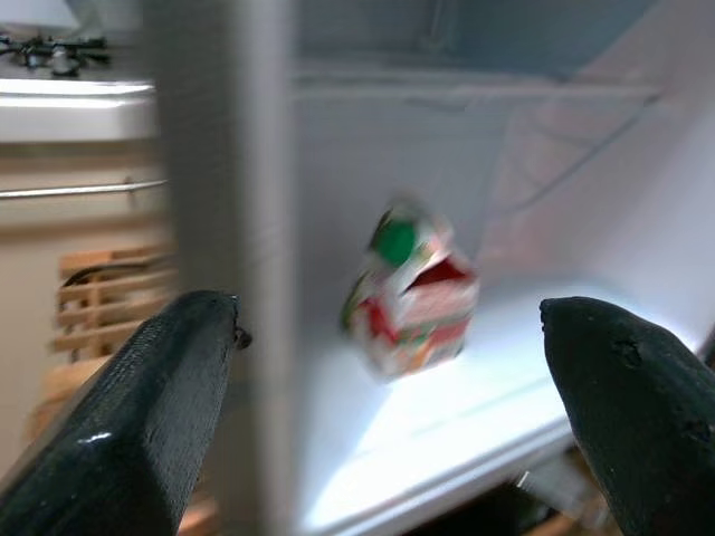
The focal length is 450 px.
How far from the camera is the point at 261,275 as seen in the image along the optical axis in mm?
132

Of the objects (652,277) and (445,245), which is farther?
(652,277)

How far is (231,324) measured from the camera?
0.320 feet

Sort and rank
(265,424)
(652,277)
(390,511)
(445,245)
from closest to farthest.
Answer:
(265,424)
(390,511)
(445,245)
(652,277)

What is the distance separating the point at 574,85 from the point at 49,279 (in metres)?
0.594

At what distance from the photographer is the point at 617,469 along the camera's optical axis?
0.247 ft

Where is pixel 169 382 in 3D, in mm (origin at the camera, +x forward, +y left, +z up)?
(66, 28, -18)

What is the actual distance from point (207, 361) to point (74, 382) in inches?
13.14

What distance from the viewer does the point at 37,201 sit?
1.545 feet

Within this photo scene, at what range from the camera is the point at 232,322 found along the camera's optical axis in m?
0.099

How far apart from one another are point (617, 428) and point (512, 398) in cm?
26.2

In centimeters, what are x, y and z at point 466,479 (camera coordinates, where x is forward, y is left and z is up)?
(26.4, -6.2, -12.8)

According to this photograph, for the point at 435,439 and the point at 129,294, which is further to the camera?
the point at 129,294

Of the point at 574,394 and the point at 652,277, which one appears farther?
the point at 652,277

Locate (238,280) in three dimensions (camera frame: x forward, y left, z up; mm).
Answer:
(138, 37, -6)

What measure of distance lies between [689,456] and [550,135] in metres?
0.440

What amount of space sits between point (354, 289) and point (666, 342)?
0.288 meters

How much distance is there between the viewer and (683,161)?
1.201 ft

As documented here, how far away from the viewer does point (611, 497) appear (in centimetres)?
7.8

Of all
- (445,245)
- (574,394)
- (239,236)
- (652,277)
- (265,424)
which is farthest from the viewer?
(652,277)

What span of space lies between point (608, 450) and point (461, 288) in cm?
22.6

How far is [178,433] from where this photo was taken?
6.9cm

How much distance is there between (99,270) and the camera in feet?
1.648
